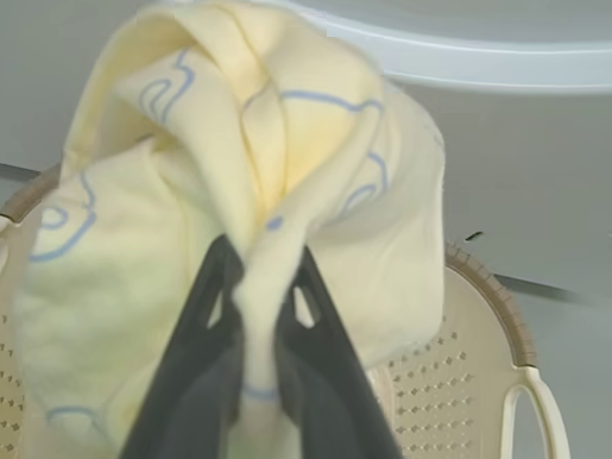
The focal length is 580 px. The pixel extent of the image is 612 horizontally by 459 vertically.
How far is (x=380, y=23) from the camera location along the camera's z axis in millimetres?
246

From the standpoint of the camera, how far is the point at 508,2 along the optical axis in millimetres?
235

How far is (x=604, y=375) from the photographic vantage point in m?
0.51

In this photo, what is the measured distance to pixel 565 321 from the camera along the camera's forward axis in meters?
0.52

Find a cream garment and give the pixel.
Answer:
[227, 125]

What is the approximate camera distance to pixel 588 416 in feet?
1.63

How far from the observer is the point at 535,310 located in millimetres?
515

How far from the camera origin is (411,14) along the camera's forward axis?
0.795 feet

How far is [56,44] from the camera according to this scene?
0.793 ft
